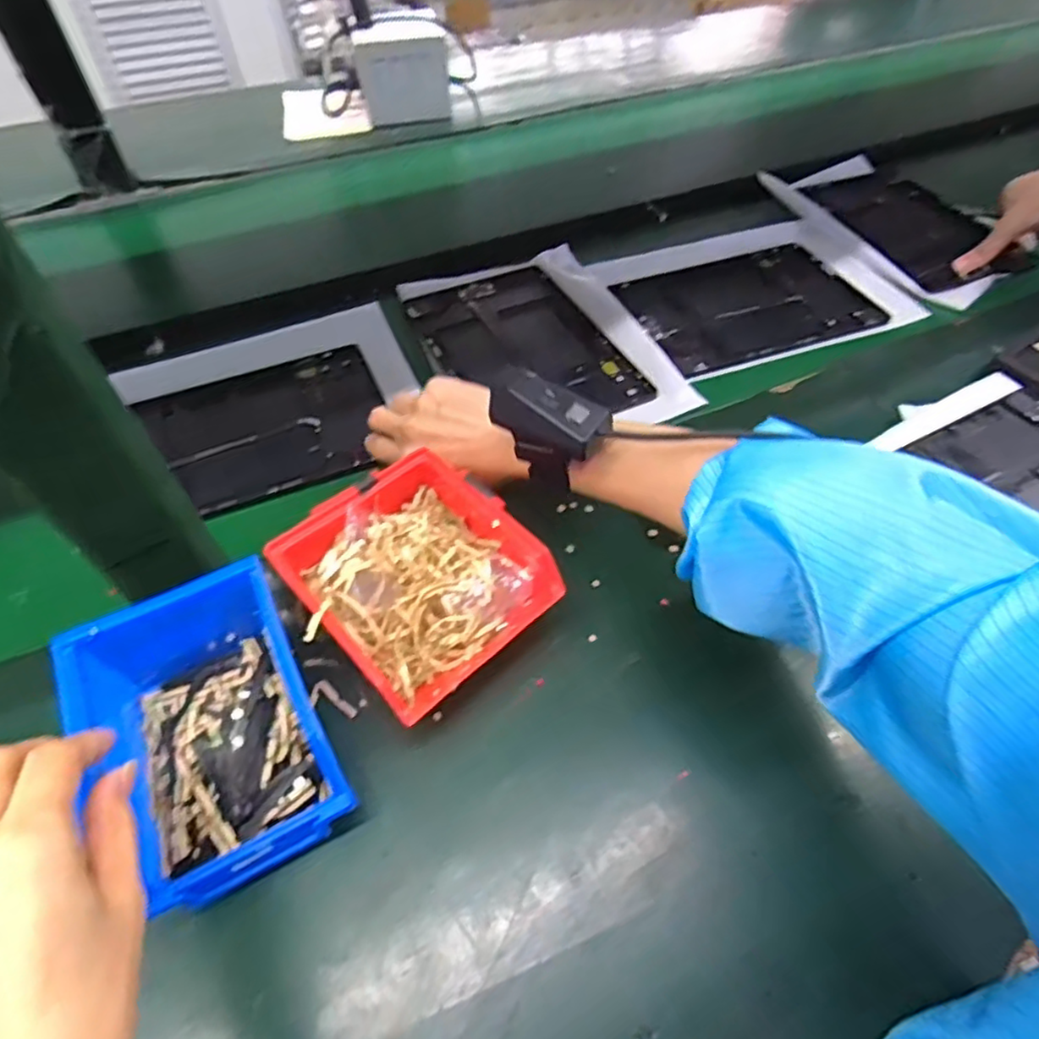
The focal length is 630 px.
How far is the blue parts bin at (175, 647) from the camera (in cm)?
33.7
